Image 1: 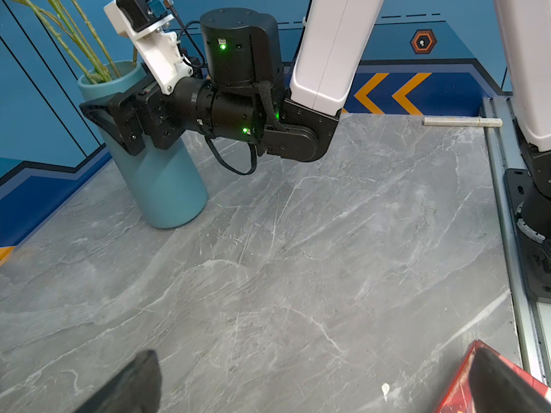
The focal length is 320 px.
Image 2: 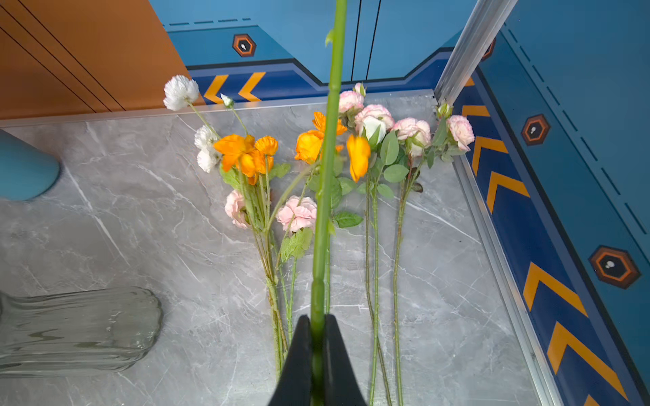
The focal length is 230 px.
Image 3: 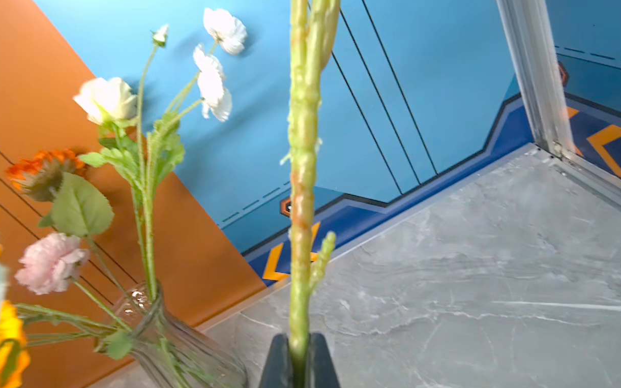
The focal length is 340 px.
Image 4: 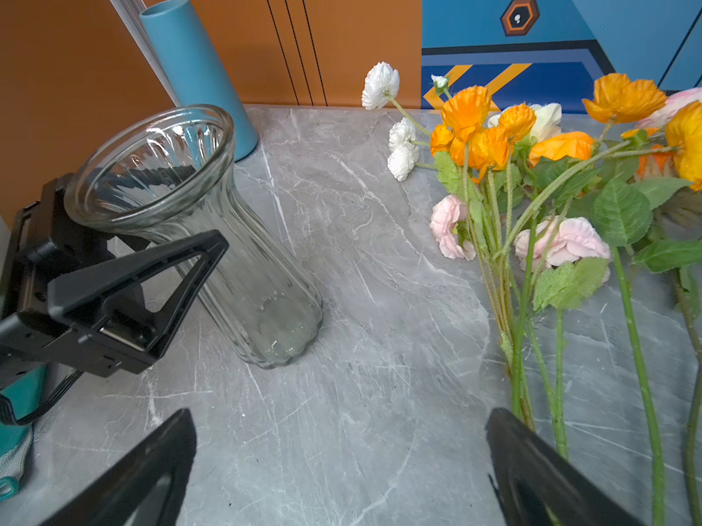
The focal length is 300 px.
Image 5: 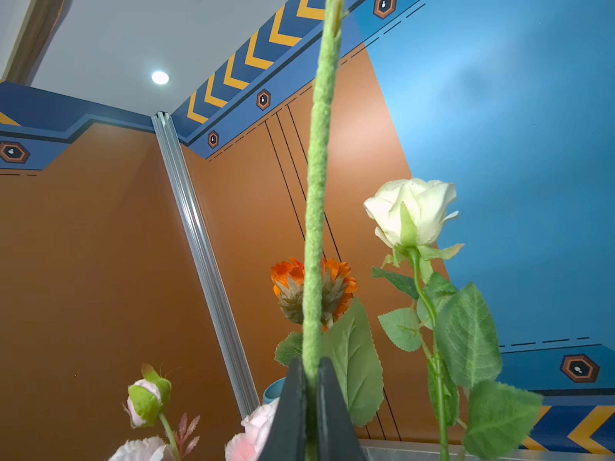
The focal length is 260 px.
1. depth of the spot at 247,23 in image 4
around 55.7 cm
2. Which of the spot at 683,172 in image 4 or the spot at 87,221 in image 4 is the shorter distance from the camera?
the spot at 87,221 in image 4
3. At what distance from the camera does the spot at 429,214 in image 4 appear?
around 38.5 cm
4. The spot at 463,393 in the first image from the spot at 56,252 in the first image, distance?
around 56.9 cm
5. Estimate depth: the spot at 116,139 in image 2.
around 50.5 cm
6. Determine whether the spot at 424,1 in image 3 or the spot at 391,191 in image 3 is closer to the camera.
the spot at 424,1 in image 3
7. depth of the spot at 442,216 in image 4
around 32.6 cm
